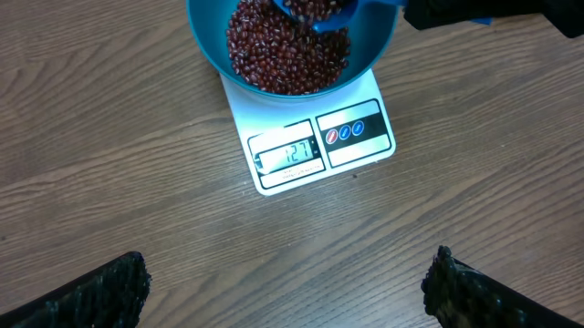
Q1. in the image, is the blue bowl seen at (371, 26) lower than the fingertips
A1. No

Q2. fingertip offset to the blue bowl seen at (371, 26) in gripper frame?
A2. Right by 72 mm; up by 68 mm; forward by 226 mm

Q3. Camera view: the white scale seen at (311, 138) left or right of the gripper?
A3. Right

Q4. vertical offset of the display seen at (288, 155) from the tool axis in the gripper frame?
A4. Down by 52 mm

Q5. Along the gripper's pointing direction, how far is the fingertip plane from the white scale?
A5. 214 mm

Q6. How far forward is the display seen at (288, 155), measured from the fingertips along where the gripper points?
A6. 206 mm

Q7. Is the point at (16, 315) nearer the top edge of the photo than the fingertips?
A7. No

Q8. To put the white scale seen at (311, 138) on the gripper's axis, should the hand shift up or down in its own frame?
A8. Down

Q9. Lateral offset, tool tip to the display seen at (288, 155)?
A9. Left by 4 mm

